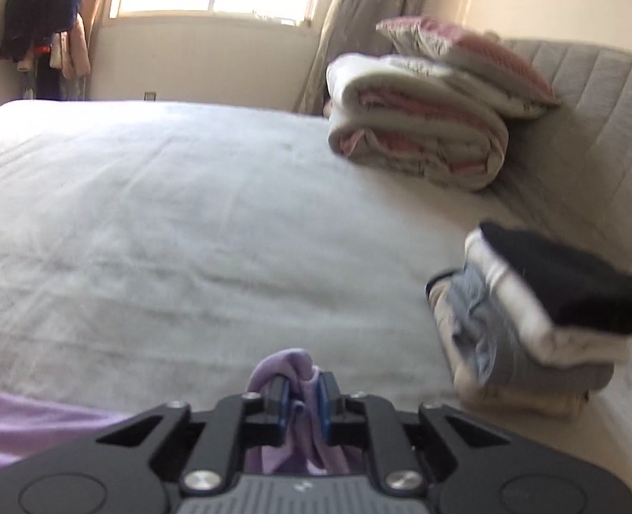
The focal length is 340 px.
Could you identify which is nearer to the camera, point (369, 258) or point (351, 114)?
point (369, 258)

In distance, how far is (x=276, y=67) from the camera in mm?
2052

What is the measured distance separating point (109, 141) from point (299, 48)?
1763mm

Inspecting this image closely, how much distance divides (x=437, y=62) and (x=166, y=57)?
1833 mm

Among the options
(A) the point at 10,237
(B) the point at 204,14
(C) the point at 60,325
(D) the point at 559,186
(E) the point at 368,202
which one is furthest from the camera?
(B) the point at 204,14

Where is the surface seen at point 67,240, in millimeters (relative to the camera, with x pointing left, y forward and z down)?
(309, 350, -31)

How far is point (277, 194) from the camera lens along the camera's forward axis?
57.9 centimetres

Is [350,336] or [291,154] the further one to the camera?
[291,154]

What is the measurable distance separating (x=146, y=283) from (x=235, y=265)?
0.342ft

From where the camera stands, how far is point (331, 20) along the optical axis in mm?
1772

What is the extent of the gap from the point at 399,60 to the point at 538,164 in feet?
1.921

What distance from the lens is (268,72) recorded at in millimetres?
2060

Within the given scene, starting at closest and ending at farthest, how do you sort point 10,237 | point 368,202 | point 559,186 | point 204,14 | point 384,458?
point 384,458, point 10,237, point 368,202, point 559,186, point 204,14

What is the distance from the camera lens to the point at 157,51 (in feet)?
6.034

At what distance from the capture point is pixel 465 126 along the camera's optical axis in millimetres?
833

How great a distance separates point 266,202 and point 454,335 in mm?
355

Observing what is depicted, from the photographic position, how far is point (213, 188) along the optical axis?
55.2 cm

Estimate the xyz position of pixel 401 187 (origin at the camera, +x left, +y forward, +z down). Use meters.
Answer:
(-0.197, 0.774, -0.165)

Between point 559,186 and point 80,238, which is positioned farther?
point 559,186

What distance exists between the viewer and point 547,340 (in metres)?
0.226

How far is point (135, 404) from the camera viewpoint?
0.212 metres

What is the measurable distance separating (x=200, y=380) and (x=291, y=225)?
0.289 m

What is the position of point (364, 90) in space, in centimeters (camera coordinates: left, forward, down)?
(-12.2, 78.6, -41.8)
